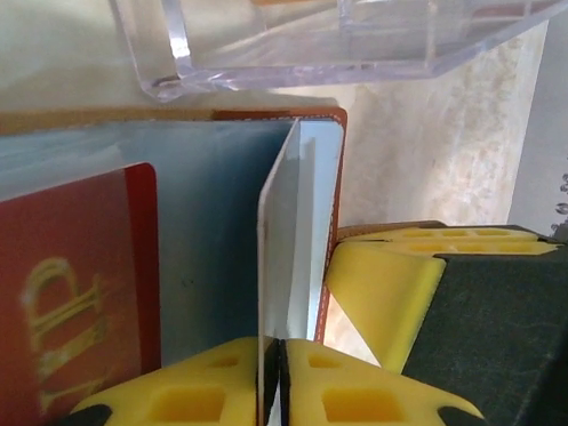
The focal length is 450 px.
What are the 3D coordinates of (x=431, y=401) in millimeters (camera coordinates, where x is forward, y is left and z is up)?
(66, -21, -27)

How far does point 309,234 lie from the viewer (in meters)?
0.128

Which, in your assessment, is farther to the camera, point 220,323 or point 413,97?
point 413,97

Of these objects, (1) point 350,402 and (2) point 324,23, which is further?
(2) point 324,23

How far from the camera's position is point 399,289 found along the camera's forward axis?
0.122 metres

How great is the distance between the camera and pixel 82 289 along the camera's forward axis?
66 mm

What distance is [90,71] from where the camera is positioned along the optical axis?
0.232 feet

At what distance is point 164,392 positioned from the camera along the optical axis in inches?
2.77

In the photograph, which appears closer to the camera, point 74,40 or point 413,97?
point 74,40

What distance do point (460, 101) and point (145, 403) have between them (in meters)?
0.227

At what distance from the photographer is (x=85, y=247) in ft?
0.219

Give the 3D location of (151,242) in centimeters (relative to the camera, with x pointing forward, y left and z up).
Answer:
(8.3, 2.5, -0.5)

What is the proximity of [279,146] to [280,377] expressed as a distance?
0.175 ft

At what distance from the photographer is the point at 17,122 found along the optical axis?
63 millimetres

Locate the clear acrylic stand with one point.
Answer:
[302,45]

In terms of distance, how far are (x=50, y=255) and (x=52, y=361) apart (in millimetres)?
15

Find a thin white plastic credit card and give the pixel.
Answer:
[285, 227]

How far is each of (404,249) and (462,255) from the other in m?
0.017

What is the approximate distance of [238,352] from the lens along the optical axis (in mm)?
82
